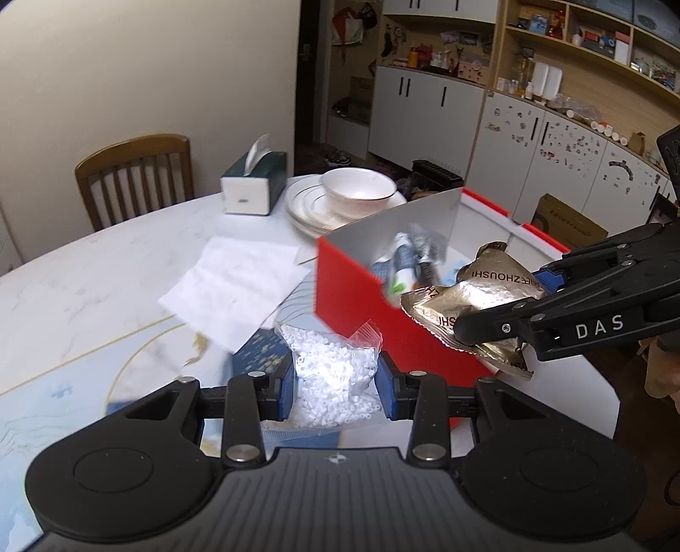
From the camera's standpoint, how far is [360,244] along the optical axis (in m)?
0.361

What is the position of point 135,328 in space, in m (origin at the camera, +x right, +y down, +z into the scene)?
(-0.249, 0.056, 0.336)

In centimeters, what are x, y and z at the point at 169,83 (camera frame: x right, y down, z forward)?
(-59.8, -71.5, 85.7)

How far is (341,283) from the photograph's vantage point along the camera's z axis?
1.011ft

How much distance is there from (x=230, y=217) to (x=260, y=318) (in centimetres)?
25.5

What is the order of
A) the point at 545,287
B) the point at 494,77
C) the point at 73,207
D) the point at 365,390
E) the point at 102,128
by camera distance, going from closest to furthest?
the point at 365,390
the point at 545,287
the point at 102,128
the point at 73,207
the point at 494,77

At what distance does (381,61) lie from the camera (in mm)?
2126

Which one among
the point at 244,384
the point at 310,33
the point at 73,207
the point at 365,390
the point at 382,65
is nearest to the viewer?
the point at 244,384

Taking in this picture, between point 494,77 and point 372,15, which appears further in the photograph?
point 372,15

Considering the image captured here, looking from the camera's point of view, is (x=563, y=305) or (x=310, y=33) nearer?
(x=563, y=305)

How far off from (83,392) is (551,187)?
2.074 metres

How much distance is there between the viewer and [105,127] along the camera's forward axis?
0.795 m

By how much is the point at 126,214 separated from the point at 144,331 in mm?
952

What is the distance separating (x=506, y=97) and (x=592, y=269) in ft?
6.354

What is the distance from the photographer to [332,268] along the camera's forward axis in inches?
12.26

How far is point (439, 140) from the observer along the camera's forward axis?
79.10 inches

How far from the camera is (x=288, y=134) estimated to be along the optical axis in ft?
4.266

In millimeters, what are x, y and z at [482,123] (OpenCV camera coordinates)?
(928, -1017, 1694)

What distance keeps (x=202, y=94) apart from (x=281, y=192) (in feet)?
2.416

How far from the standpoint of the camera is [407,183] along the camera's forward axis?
2.300m

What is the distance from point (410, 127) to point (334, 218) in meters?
2.074

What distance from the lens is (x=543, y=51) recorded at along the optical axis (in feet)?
4.313

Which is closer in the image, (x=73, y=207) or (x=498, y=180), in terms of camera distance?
(x=73, y=207)
